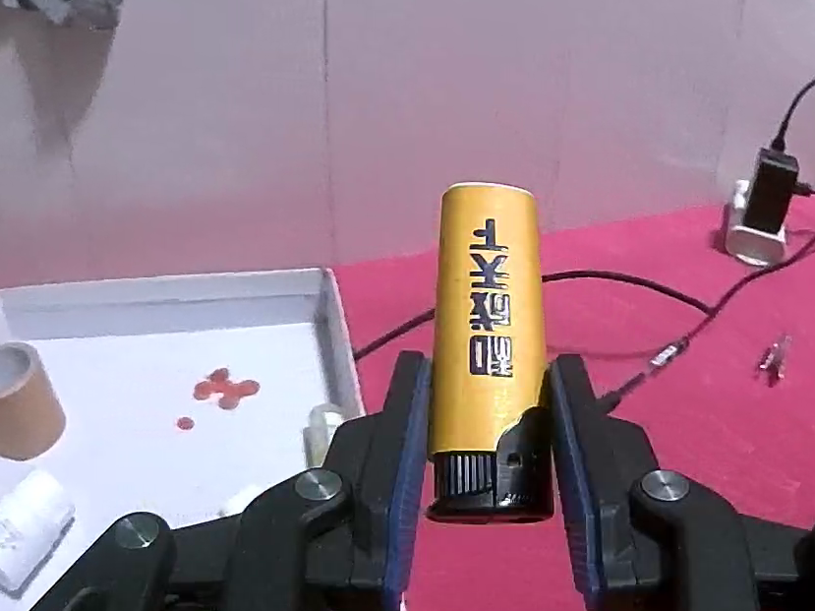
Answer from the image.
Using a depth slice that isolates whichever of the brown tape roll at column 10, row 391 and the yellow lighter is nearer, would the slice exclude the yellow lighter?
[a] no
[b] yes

a

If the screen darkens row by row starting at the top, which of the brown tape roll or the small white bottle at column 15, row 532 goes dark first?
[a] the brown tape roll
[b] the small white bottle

a

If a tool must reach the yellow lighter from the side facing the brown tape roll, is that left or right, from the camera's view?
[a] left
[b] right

a

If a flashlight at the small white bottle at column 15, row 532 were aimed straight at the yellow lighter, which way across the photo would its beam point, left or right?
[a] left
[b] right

b

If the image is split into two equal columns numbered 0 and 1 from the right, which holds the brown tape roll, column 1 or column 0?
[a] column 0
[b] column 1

b

